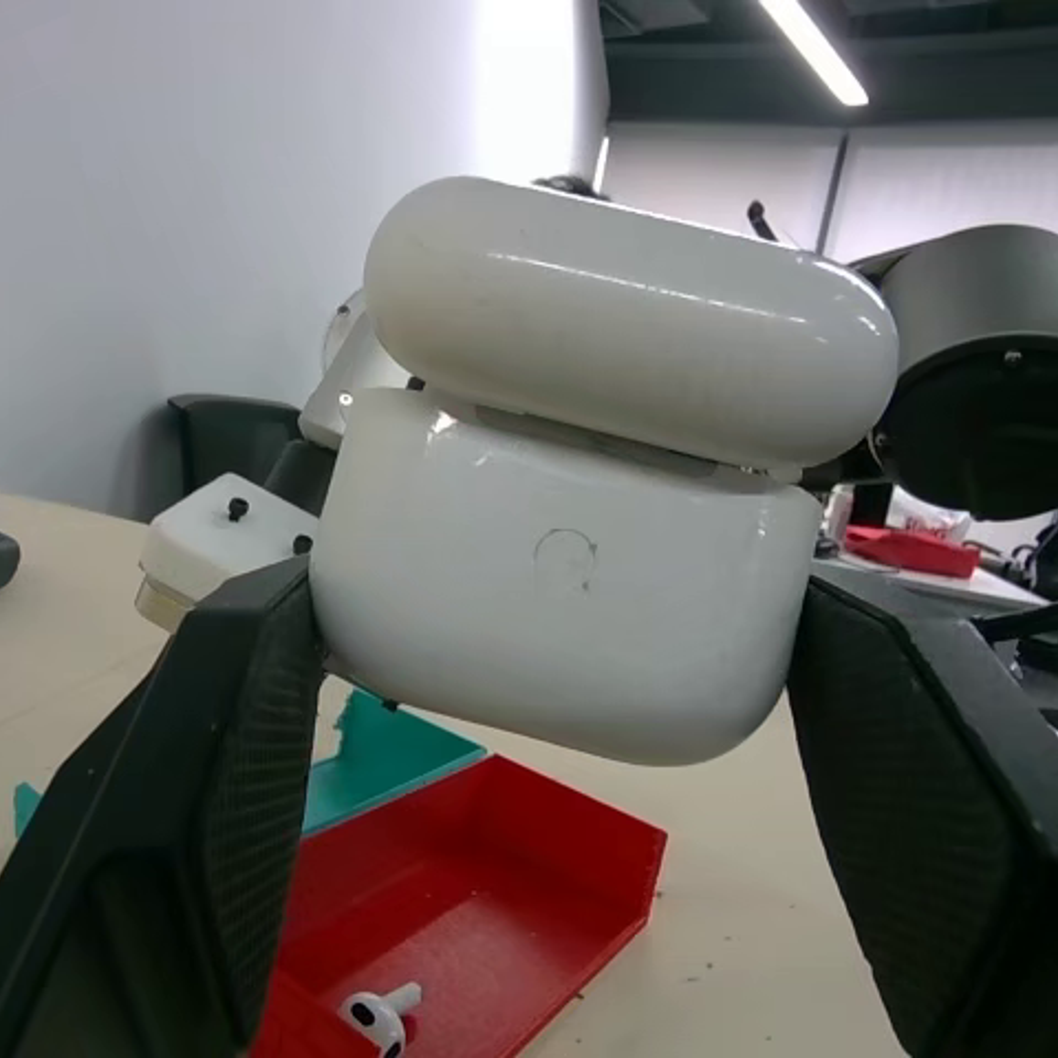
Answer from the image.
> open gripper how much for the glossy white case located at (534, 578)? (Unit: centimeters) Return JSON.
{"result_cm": 3.1}
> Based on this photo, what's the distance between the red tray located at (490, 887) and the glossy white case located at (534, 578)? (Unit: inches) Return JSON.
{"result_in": 11.2}
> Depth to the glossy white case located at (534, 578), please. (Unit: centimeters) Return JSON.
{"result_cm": 8.6}
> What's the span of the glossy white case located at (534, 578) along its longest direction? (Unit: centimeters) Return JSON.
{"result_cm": 4.9}
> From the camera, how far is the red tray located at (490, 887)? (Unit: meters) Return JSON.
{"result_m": 0.337}
